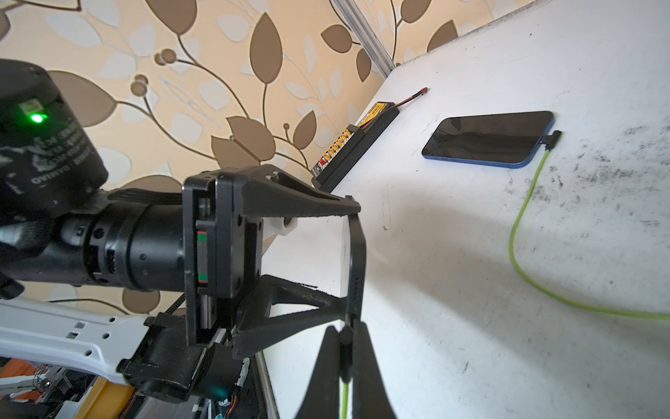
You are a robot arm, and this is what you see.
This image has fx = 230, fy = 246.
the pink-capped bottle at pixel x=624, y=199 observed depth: no pink-capped bottle in view
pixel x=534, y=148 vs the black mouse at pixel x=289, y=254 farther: not in the image
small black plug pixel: x=346, y=350
